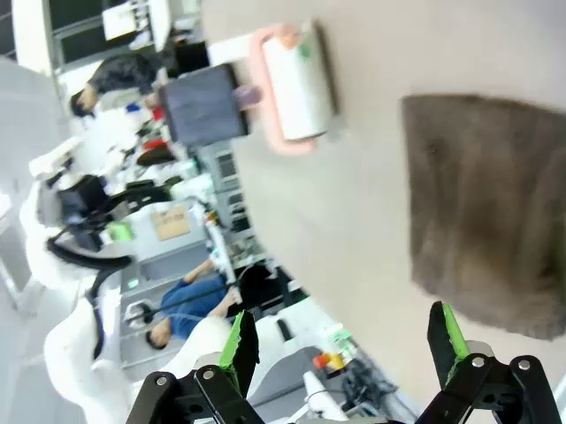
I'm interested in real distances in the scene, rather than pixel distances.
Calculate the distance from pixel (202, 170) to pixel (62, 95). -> 416.0 centimeters
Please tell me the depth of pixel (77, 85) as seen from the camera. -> 442.0 centimeters
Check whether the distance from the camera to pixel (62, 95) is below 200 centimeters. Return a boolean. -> false
